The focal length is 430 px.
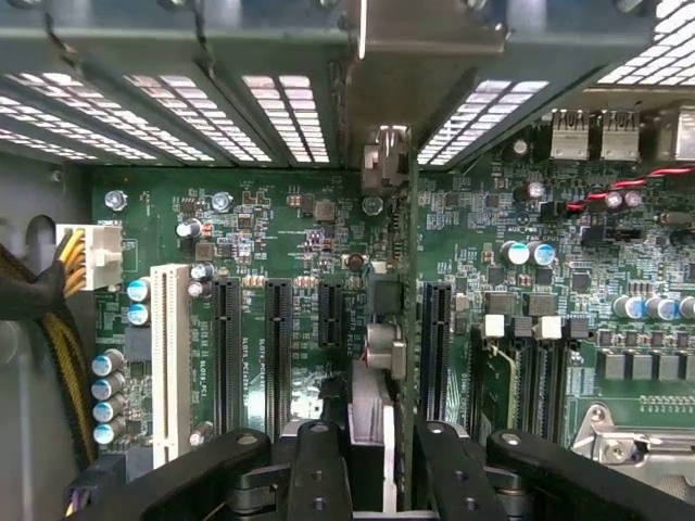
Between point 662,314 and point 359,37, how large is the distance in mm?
163

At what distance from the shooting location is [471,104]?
87 mm

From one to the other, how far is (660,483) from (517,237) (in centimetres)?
11.5

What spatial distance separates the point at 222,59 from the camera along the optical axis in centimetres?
6.5

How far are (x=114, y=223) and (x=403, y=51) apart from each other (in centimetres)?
14.6

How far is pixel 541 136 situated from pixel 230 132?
0.359 ft

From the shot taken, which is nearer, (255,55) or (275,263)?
(255,55)

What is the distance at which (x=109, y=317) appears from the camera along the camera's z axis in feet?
0.555

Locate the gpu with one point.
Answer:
(387, 350)

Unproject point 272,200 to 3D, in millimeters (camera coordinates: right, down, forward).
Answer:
(-29, -26, 167)

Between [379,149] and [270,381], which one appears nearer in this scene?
[379,149]

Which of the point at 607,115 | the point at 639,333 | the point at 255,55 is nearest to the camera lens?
the point at 255,55

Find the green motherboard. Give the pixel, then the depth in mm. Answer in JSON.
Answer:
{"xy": [282, 233], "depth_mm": 167}

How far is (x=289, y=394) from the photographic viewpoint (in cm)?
17.1

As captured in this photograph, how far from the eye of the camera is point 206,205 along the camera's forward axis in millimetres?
167

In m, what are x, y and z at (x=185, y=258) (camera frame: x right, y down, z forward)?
(-0.063, -0.003, 0.168)

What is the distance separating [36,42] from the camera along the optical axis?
6.0 centimetres

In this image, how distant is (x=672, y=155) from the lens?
0.140 meters

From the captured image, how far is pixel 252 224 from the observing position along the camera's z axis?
0.548 feet
